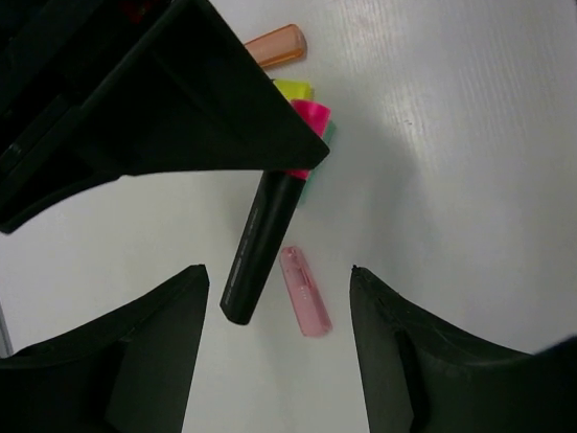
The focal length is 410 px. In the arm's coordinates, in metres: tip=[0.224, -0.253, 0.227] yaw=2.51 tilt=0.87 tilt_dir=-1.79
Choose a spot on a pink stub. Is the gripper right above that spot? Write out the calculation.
Pink stub: pixel (307, 292)
Spot straight below the gripper: (394, 223)
Gap right in the picture ≈ -0.074 m
Gap up in the picture ≈ -0.063 m
Picture right, in the arm's axes = (cos(yaw), sin(yaw)) = (cos(2.51), sin(2.51)) = (-0.807, 0.590)
Picture up, in the arm's axes = (-sin(yaw), cos(yaw)) = (-0.590, -0.807)
Move = gap right × picture right + gap up × picture up = -0.074 × (-0.807, 0.590) + (-0.063) × (-0.590, -0.807) = (0.097, 0.007) m
Target = tip + move = (0.224, -0.253) + (0.097, 0.007) = (0.321, -0.246) m
Distance to move = √(0.097² + 0.007²) = 0.097 m
Lined up (within 0.02 m)? 0.097 ≥ 0.02, so no
